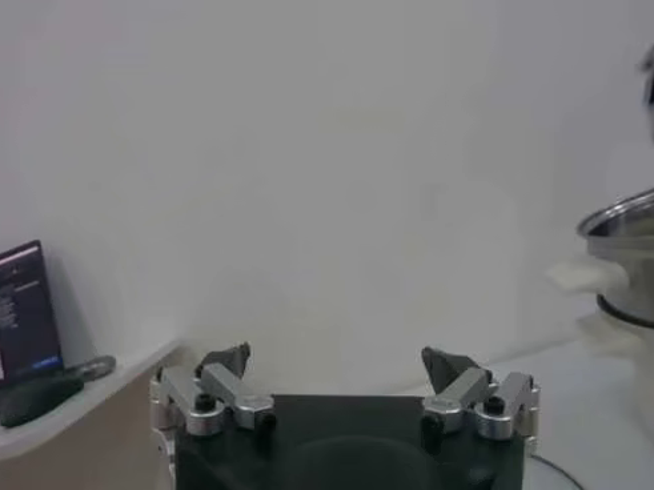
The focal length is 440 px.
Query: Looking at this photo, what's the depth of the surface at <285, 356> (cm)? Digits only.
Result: 77.3
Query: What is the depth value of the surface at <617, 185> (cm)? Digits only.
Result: 66.7
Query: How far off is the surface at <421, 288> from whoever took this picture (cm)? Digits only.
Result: 72.4
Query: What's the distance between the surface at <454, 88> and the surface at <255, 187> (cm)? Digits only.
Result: 35.6
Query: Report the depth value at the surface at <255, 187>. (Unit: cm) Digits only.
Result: 74.7
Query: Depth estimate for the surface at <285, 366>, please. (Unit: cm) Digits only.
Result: 77.5
